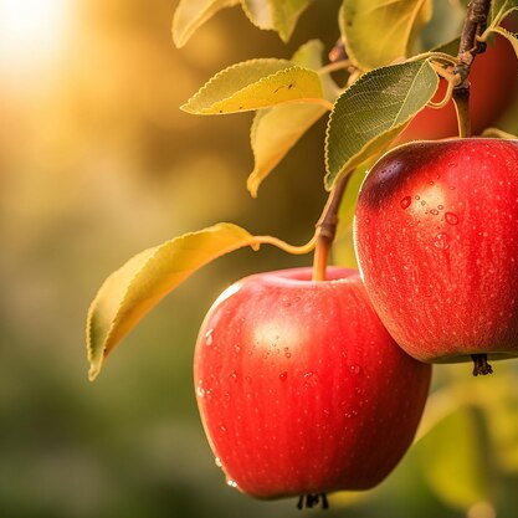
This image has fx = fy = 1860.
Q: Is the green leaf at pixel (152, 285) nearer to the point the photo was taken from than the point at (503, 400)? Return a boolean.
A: True
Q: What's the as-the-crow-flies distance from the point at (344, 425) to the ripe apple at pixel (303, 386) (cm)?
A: 1.8 cm.
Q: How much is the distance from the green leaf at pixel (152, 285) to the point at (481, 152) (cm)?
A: 12.3 cm.
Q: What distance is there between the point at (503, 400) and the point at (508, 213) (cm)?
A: 35.4 cm.
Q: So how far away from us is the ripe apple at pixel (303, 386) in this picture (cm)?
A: 57.3 cm.
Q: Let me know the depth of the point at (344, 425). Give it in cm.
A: 57.8 cm.
